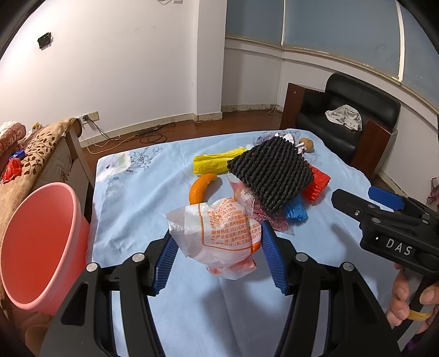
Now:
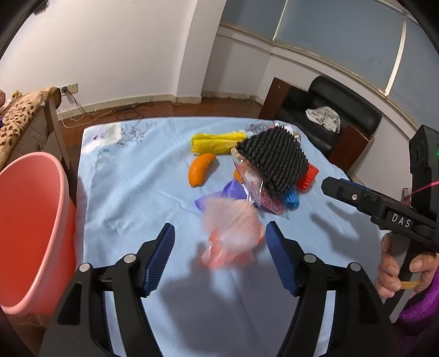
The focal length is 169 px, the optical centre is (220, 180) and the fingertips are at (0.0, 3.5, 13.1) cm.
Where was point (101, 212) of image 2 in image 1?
[108, 234]
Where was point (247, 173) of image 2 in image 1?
[243, 191]
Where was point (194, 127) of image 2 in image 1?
[199, 148]
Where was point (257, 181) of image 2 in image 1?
[251, 199]
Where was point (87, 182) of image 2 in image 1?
[99, 208]
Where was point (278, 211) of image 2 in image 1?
[279, 227]
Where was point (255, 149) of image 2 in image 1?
[244, 166]
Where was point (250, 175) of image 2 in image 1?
[244, 194]
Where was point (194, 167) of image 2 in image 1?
[193, 189]
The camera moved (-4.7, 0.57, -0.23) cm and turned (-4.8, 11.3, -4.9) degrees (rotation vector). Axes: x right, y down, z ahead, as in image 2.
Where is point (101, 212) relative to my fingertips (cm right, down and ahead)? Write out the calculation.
In image 1: (108, 234)
Lens distortion: too large to triangulate
Estimated depth ≈ 14.5 cm
Right of the camera ≈ -12.7 cm
Down from the camera ≈ 3.4 cm
From the fingertips = (right, down, depth) - fingertips = (-12.7, 3.4, 14.5) - (0.0, 3.5, 13.1) = (-12.7, -0.1, 1.4) cm
Would closing now pinch that exact spot? no
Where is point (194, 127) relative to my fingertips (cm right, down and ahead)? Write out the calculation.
In image 1: (199, 148)
Lens distortion: small
With the camera's turn undone = (199, 148) rotated by (4.8, -11.3, 4.9) degrees = (167, 128)
Parallax in x = 167 - 194 = -27 px
Pixels from centre = 167 - 220 = -53 px
Depth = (focal length · move right - pixels from centre · move ahead) / parallax = (169 · (-4.7) - (-53) · (-0.23)) / (-27) = (-794.3 - 12.19) / (-27) = -806.49 / (-27) = 29.9 cm
Right of the camera ≈ -4.7 cm
Down from the camera ≈ -9.8 cm
From the fingertips = (right, down, depth) - fingertips = (-4.7, -9.8, 29.9) - (0.0, 3.5, 13.1) = (-4.7, -13.3, 16.8) cm
Would closing now pinch that exact spot? no
